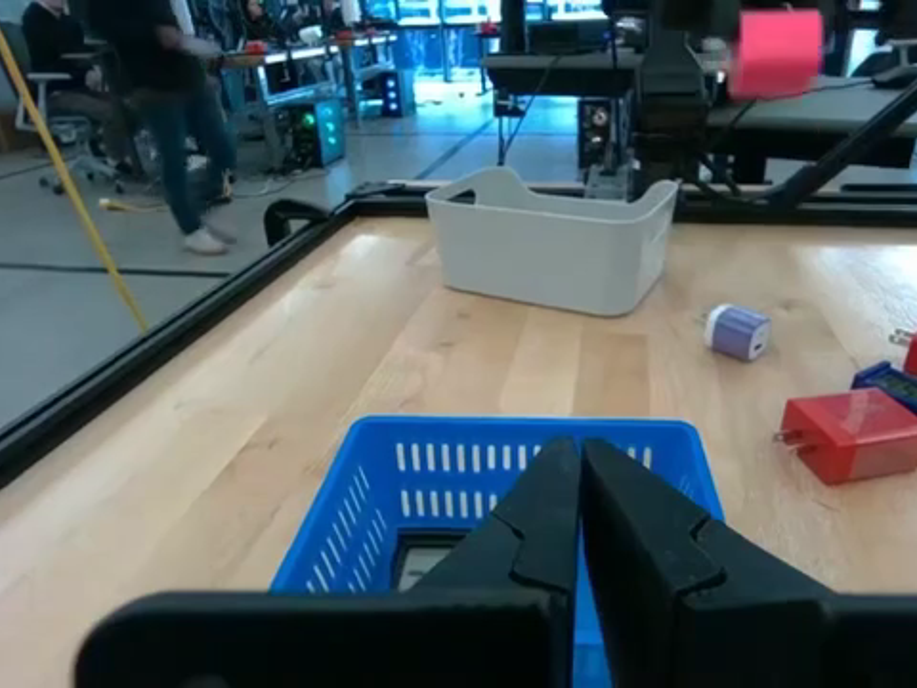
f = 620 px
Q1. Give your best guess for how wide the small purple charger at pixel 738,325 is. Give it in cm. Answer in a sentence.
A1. The estimated width of the small purple charger at pixel 738,325 is 4.2 centimetres.

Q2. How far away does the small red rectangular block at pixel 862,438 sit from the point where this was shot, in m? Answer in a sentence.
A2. Looking through the camera, the small red rectangular block at pixel 862,438 is about 0.312 metres away.

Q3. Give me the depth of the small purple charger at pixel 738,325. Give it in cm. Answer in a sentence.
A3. The range from the camera to the small purple charger at pixel 738,325 is 42.7 centimetres.

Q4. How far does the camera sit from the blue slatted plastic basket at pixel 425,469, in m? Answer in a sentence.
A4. Seen from the camera, the blue slatted plastic basket at pixel 425,469 lies at a depth of 0.286 metres.

